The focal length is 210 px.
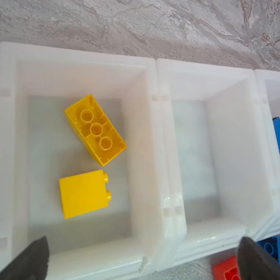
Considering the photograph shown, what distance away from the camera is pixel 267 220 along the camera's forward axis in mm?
223

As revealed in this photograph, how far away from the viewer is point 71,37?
9.75 inches

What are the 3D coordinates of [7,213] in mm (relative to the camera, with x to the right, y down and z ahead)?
(-81, 42, 136)

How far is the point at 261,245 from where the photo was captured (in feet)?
0.960

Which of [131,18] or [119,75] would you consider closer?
[119,75]

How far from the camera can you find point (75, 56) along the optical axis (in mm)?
165

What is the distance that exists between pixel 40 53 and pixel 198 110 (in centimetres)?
20.8

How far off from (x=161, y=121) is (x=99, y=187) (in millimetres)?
80

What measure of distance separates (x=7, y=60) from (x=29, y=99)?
7.7cm

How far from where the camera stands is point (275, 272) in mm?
73

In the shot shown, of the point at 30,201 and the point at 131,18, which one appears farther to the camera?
the point at 131,18

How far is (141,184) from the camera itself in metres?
0.206

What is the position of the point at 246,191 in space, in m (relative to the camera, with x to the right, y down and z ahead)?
(0.119, 0.053, 0.243)

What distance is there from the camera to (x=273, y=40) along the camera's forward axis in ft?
1.258

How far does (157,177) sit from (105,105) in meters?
0.112

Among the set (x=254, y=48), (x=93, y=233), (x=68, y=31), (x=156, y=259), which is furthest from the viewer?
(x=254, y=48)

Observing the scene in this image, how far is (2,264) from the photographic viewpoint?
0.433 ft
